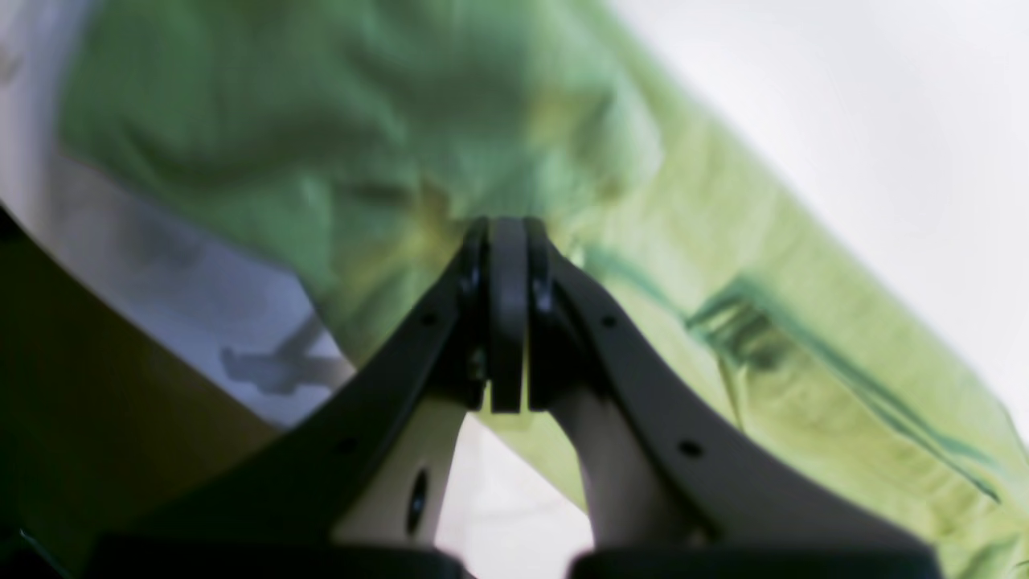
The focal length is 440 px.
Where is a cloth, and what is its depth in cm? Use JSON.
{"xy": [334, 125], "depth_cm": 15.3}
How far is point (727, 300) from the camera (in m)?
0.177
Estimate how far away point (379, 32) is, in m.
0.148
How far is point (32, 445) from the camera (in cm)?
21.4
